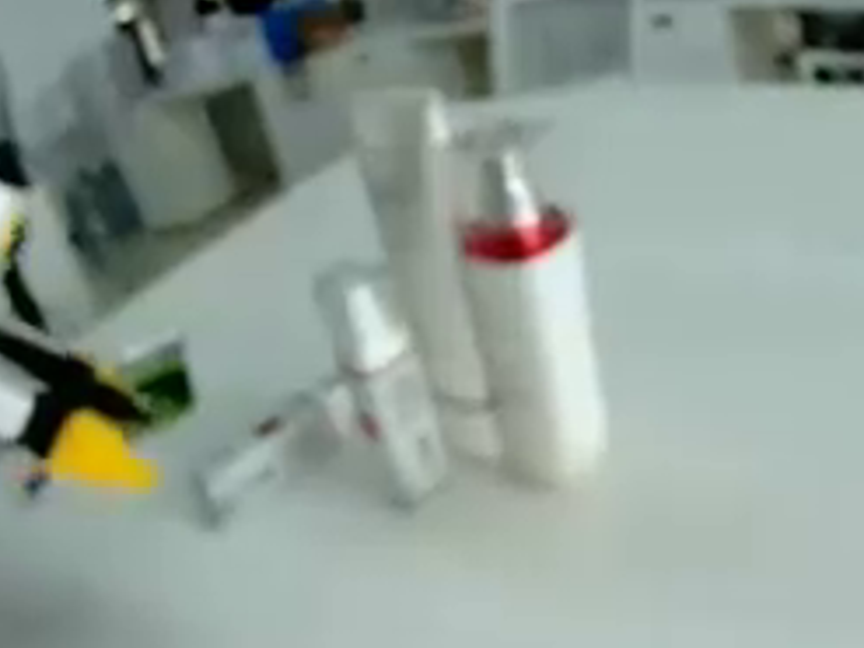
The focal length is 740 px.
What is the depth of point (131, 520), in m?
0.427
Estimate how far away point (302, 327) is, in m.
0.579
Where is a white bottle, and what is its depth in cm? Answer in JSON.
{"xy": [522, 243], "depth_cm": 27.8}
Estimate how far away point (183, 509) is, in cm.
42.2
